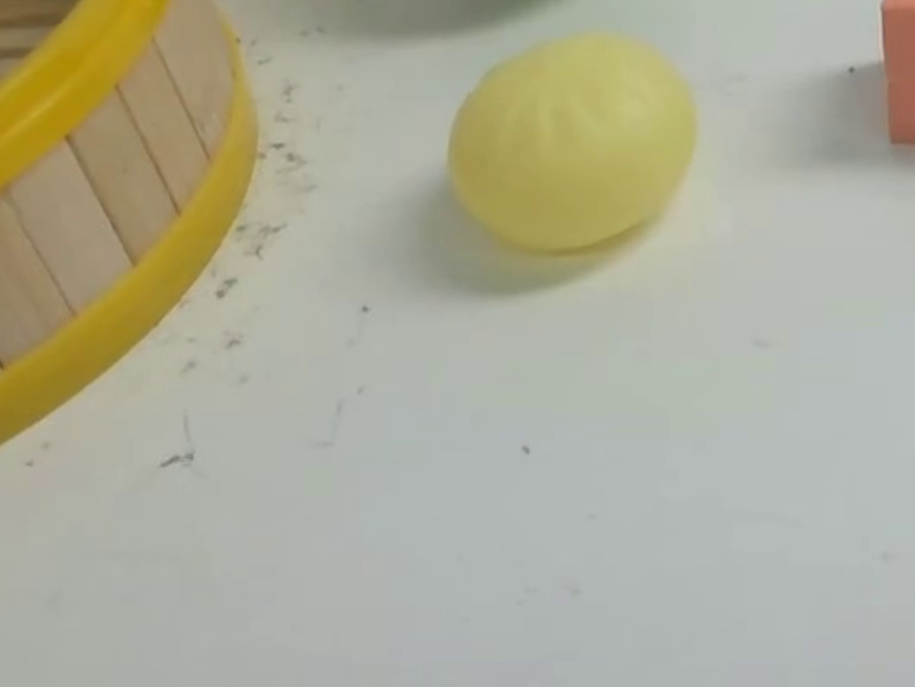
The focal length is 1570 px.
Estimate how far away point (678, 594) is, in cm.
26.4
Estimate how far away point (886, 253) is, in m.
0.311
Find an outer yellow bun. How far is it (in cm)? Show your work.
Location: (580, 120)
Edge pixels: (454, 183), (692, 103)
Span in pixels = √((692 - 454)² + (183 - 103)²) = 251 px
Actual span ≈ 5.1 cm
Distance from the camera = focal length × actual span / span in pixels = 1570 × 5.1 / 251 = 31.9 cm
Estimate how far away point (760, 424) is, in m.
0.287
